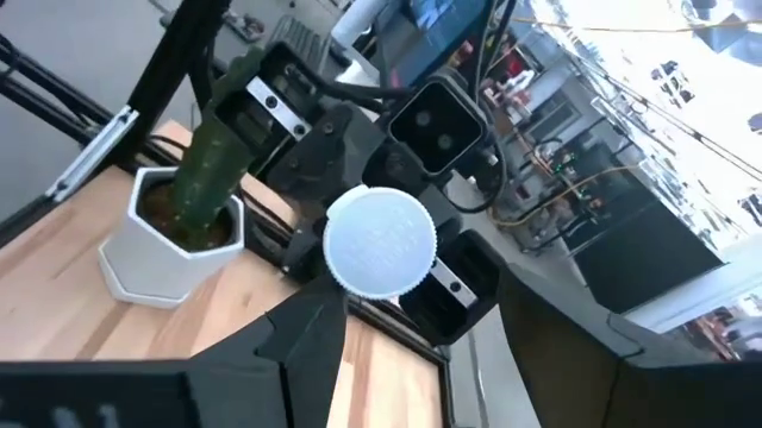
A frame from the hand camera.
Which way should I jog the tool to line it up with the plant pot seen at (173, 238), left or right?
Answer: left
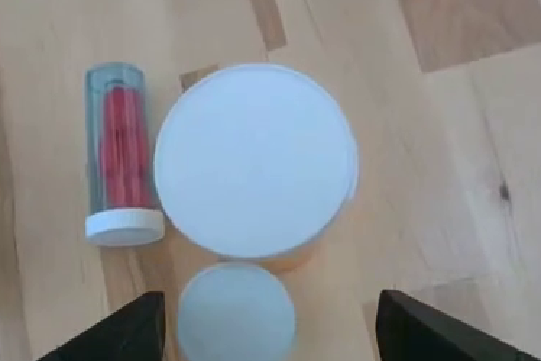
Which way should I jog the tool to line it up with the red vial seen at (119, 148), left or right?
Answer: left
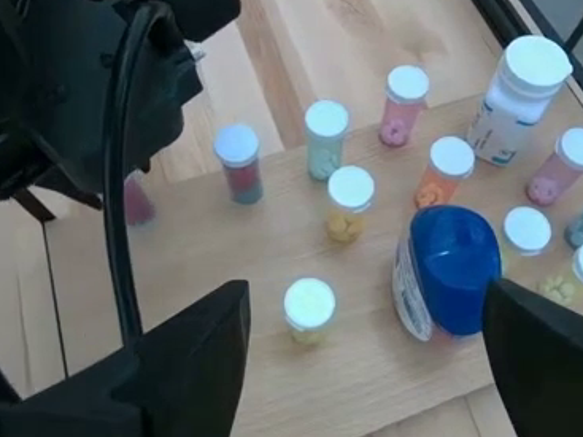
Which way should I jog the tool to line it up with the wider blue bottle seen at (447, 267), left or right?
Answer: right
